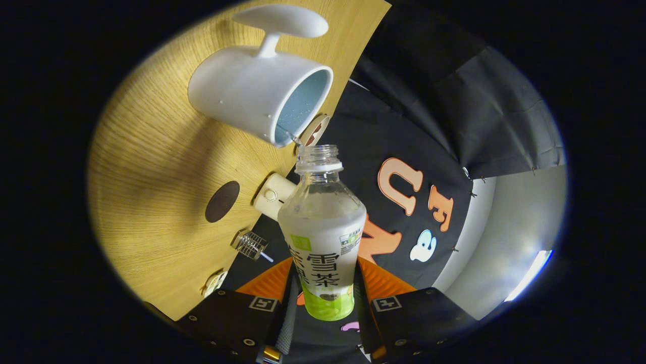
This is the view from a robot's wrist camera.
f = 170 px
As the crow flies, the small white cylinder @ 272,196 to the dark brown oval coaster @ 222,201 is 15.9 centimeters.
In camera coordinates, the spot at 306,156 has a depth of 9.7 centimeters.
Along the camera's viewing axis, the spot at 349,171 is 77.7 centimeters out.
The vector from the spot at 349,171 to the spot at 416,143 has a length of 53.5 centimeters.
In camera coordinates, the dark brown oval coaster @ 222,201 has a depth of 27.9 centimeters.
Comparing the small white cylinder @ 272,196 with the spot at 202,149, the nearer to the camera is the spot at 202,149.
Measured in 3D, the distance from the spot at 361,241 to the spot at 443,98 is 98.6 centimeters.
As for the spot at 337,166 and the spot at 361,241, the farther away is the spot at 361,241.
